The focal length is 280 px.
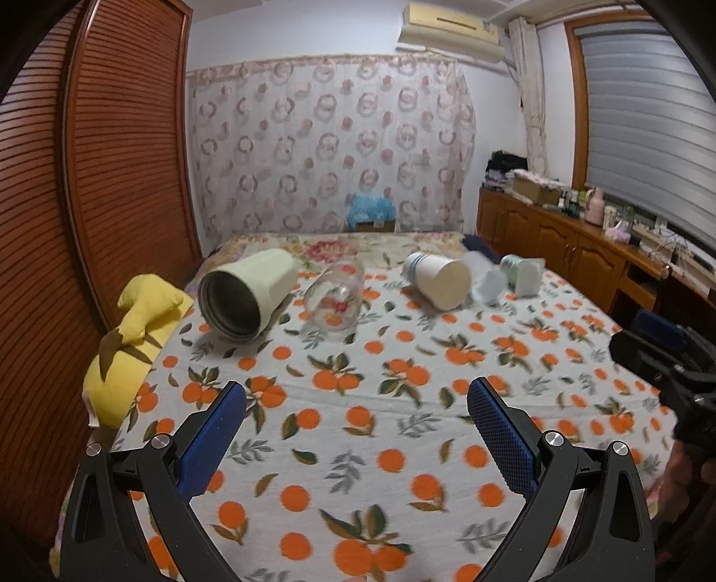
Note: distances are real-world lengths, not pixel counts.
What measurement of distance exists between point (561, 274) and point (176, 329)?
1.76 m

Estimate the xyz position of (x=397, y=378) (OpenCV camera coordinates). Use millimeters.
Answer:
(38, 71, 259)

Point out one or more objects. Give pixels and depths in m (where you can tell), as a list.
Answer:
- cream tumbler (244, 294)
- clear glass (335, 298)
- pale square-based cup (524, 273): 0.382 m
- paper cup (439, 279): 0.335 m
- orange-print bedspread (359, 425): 0.213 m
- yellow plush toy (135, 339): 0.402 m

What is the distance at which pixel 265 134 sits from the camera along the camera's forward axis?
1737 mm

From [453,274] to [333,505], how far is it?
0.965ft

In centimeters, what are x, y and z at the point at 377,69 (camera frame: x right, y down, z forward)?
(15.4, -182.2, 155.3)

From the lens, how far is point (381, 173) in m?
2.02

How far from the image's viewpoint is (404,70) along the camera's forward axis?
155.8cm

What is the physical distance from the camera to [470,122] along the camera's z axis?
5.884 feet

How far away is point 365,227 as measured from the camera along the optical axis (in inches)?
78.56

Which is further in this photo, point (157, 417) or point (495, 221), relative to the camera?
point (495, 221)

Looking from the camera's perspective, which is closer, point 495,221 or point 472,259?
point 472,259

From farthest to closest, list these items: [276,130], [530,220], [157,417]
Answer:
1. [276,130]
2. [530,220]
3. [157,417]

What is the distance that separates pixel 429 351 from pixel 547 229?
5.432 feet

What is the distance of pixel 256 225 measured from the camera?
82.50 inches

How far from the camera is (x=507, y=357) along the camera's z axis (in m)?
0.28

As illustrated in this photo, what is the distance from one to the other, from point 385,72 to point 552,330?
2.23m

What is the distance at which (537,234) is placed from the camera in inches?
58.69
